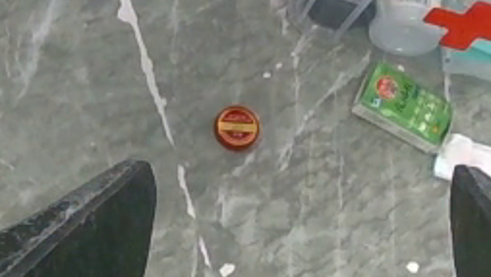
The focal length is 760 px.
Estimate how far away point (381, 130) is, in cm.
48.0
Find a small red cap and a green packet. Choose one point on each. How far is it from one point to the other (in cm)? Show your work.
Small red cap: at (236, 121), depth ≈ 44.3 cm
Green packet: at (403, 107), depth ≈ 46.8 cm
Gap in the image plane ≈ 10.0 cm
Depth gap = 46.8 - 44.3 = 2.5 cm
Straight-line distance = √(gap in the image plane² + depth gap²) = √(10.0² + 2.5²) = 10.3 cm
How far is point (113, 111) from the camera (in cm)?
42.5
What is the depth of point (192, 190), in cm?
42.3
